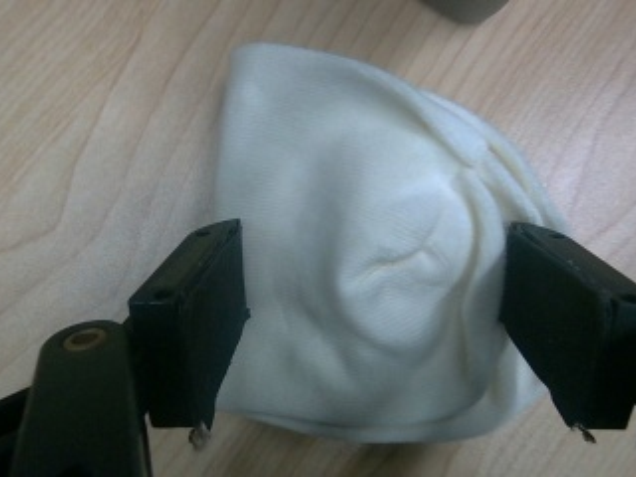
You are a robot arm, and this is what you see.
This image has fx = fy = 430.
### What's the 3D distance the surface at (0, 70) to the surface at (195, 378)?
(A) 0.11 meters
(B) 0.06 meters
(A) 0.11 meters

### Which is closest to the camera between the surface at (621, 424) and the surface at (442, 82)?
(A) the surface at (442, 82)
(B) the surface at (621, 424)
(B) the surface at (621, 424)

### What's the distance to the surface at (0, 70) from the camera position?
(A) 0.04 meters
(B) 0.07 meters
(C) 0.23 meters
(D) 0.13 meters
(D) 0.13 meters

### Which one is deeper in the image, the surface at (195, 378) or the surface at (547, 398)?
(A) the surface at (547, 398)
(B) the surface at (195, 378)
(A) the surface at (547, 398)

